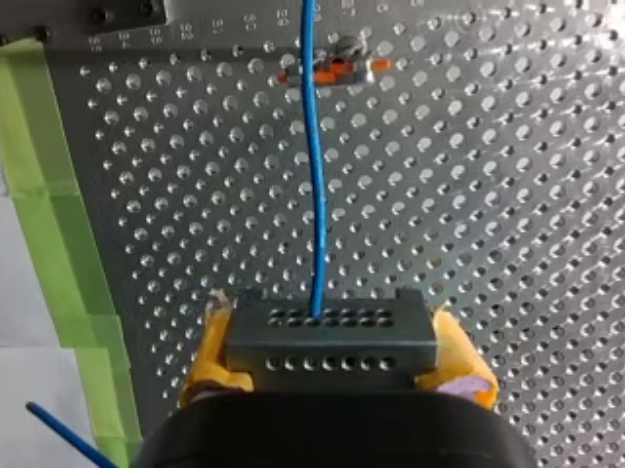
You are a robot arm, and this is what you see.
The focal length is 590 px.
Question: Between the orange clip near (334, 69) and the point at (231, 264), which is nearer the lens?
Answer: The orange clip near (334, 69).

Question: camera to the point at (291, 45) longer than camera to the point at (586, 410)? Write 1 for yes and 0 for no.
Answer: 0

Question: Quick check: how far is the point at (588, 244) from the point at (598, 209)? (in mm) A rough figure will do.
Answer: Approximately 26 mm.

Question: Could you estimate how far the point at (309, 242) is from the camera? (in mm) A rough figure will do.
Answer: Approximately 405 mm.

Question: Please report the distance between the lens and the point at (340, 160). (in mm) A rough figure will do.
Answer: Approximately 381 mm.

